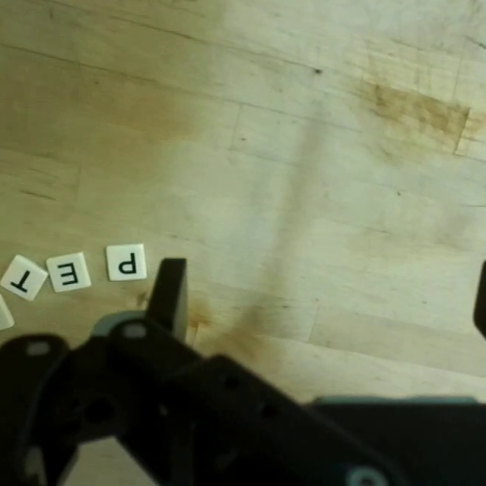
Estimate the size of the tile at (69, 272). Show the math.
Physical size ≈ 1.9 cm
Opposite edges: (50, 277), (86, 268)
Size in pixels = √((86 − 50)² + (277 − 268)²) = 37 px
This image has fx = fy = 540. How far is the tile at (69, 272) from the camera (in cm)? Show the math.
Distance = focal length × physical size / size in pixels = 540 × 1.9 / 37 = 27.7 cm
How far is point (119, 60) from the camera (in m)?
0.25
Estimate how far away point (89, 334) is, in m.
0.28
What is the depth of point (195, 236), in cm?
27.3
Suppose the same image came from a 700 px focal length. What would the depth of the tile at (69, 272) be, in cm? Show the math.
Distance = focal length × physical size / size in pixels = 700 × 1.9 / 37 = 35.9 cm
